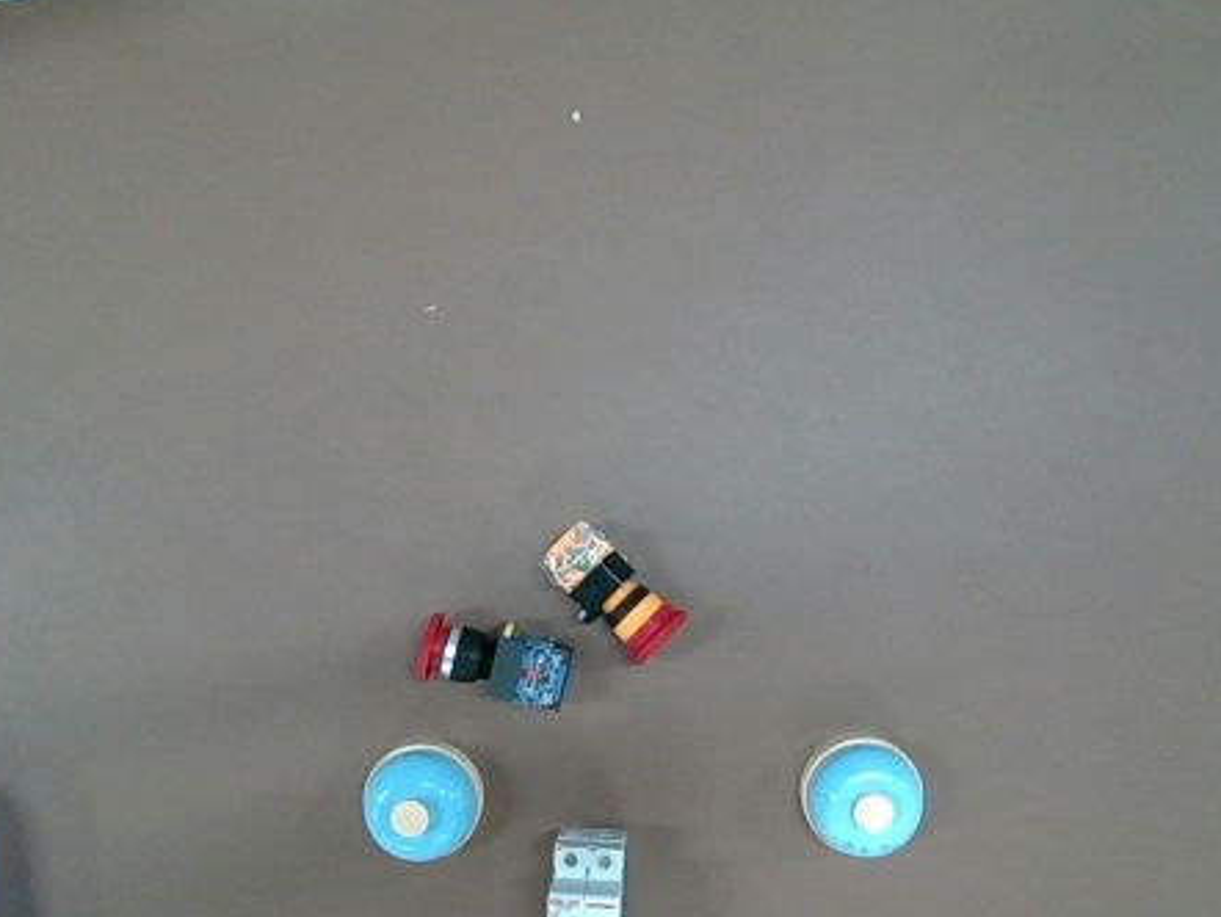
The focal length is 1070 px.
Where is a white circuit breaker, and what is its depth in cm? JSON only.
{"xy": [587, 852], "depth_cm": 54.8}
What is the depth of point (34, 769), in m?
0.594
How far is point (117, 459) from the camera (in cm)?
58.4
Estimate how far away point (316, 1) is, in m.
0.569
